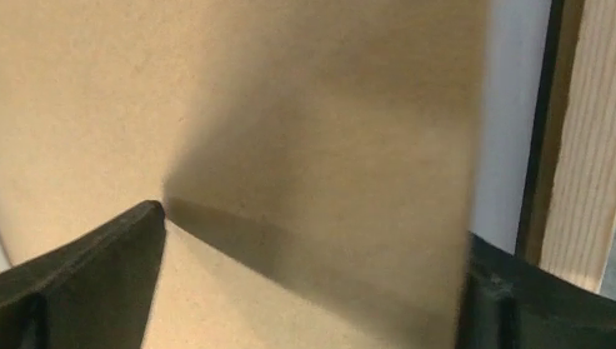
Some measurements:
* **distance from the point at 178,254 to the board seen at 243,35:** 3 inches
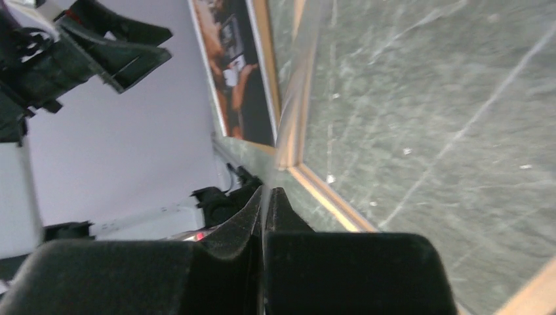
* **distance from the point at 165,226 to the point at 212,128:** 15 inches
